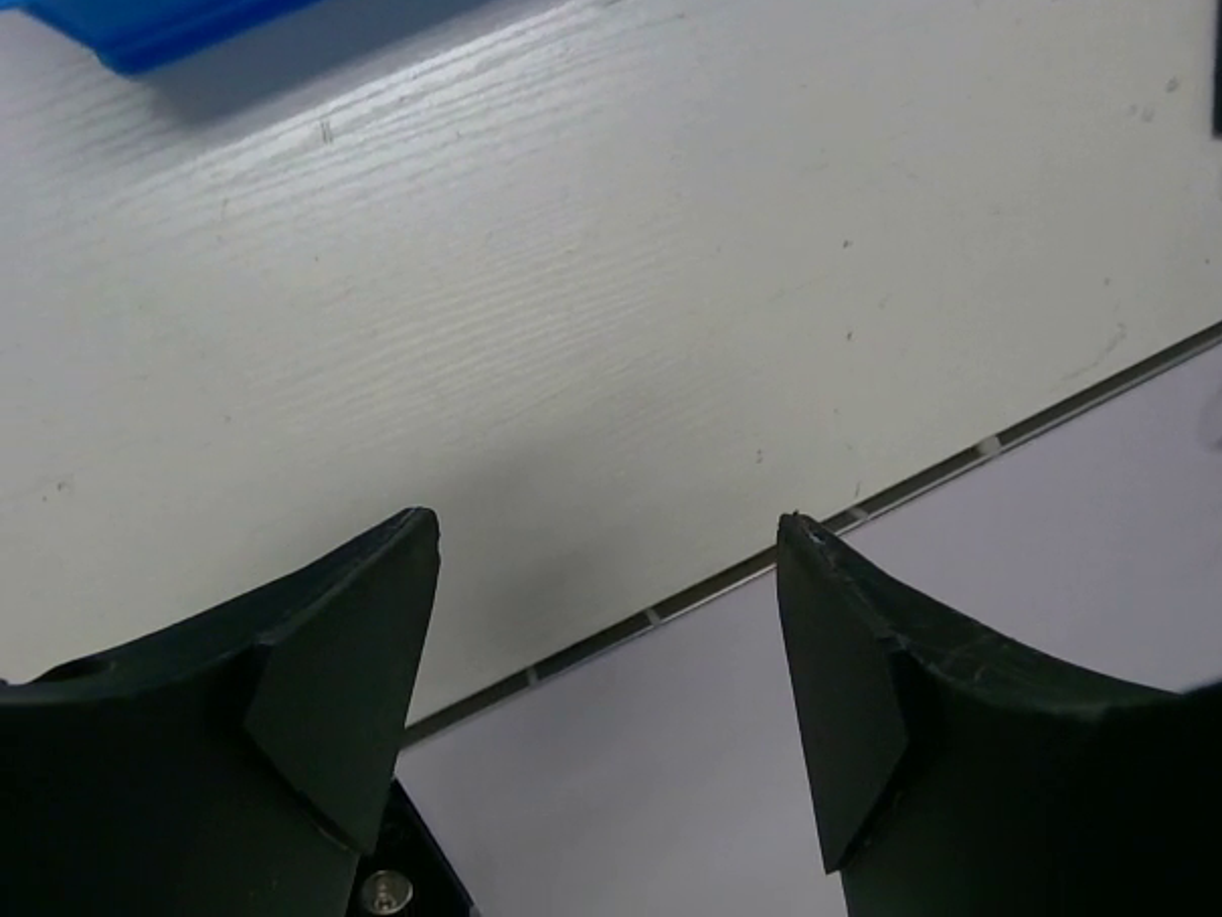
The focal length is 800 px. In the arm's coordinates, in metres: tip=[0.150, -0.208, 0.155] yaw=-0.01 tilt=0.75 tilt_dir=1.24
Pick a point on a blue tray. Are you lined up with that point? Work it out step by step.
Blue tray: at (142, 5)
Going straight down, the gripper lands at: (507, 413)
Offset right in the picture ≈ -0.093 m
Offset up in the picture ≈ 0.115 m
Picture right, in the arm's axes = (cos(yaw), sin(yaw)) = (cos(-0.01), sin(-0.01)) = (1.000, -0.010)
Picture up, in the arm's axes = (-sin(yaw), cos(yaw)) = (0.010, 1.000)
Move = offset right × picture right + offset up × picture up = -0.093 × (1.000, -0.010) + 0.115 × (0.010, 1.000) = (-0.092, 0.116) m
Target = tip + move = (0.150, -0.208) + (-0.092, 0.116) = (0.058, -0.092) m
Length of the move = √((-0.092)² + 0.116²) = 0.148 m
Lined up (within 0.02 m)? 0.148 ≥ 0.02, so no
